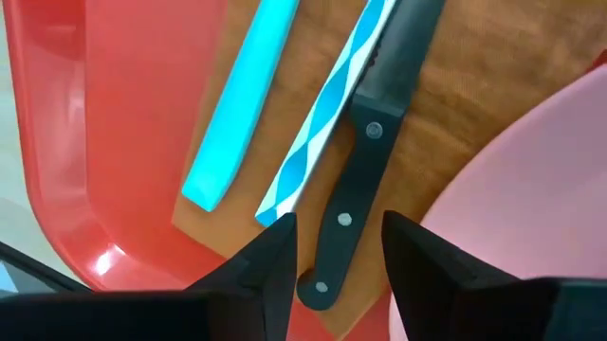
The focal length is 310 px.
If the robot picked up the orange-brown napkin located at (x=474, y=85), which way would it have to carry it in the image to reach the black-handled knife located at (x=365, y=151), down or up? -> down
To get to the orange-brown napkin located at (x=474, y=85), must the black-handled knife located at (x=365, y=151) move right or left in the picture? -> right
